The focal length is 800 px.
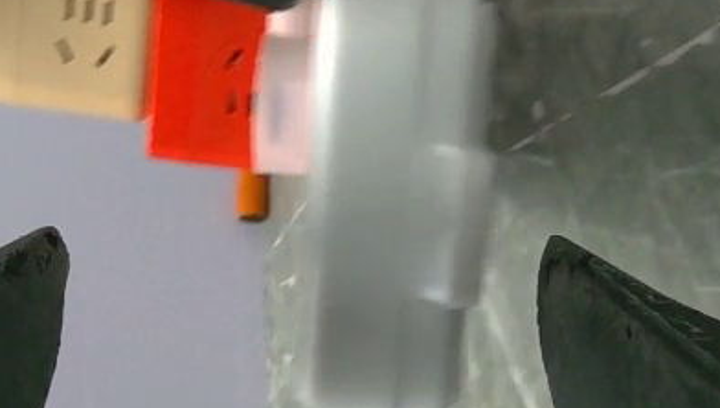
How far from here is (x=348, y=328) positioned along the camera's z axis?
14.3 cm

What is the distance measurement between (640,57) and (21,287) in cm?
19.1

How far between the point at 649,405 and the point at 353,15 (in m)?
0.074

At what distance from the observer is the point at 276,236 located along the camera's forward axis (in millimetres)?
676

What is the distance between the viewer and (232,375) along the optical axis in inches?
26.77

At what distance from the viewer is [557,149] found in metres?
0.281

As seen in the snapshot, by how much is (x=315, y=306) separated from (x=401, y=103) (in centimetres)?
3.9

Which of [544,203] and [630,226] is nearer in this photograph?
[630,226]

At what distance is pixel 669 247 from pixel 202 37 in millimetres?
155

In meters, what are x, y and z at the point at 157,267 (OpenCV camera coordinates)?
(-0.174, 0.054, 0.679)

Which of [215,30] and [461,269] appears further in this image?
[215,30]

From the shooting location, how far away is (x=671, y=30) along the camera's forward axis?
22.8cm

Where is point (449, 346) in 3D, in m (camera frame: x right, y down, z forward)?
(0.016, 0.025, 0.144)

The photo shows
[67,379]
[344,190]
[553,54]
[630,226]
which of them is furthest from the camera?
[67,379]

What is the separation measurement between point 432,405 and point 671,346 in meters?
0.061

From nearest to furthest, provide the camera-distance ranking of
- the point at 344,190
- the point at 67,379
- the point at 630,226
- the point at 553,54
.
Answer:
the point at 344,190
the point at 630,226
the point at 553,54
the point at 67,379

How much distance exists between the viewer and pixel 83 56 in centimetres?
25.5

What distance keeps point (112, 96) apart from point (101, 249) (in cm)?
43.4

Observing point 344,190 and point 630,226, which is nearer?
point 344,190

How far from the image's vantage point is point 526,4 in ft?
0.999

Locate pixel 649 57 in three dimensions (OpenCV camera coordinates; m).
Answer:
(0.086, -0.044, 0.237)

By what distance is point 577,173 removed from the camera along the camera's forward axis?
0.270 m

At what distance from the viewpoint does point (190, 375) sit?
26.28 inches
